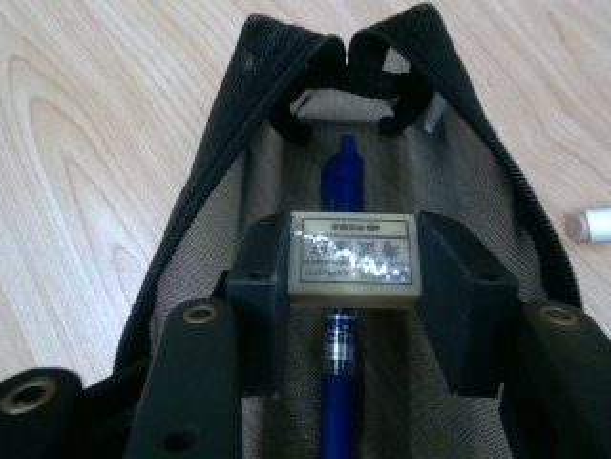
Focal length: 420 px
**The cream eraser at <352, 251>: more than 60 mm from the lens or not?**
yes

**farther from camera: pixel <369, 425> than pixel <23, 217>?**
no

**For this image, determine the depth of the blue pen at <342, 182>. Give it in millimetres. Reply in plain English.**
Approximately 164 mm.

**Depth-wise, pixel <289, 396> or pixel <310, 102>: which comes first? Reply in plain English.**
It's pixel <289, 396>.

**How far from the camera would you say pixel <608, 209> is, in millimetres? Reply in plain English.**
Around 155 mm.

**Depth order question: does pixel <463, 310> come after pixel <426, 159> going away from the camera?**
no

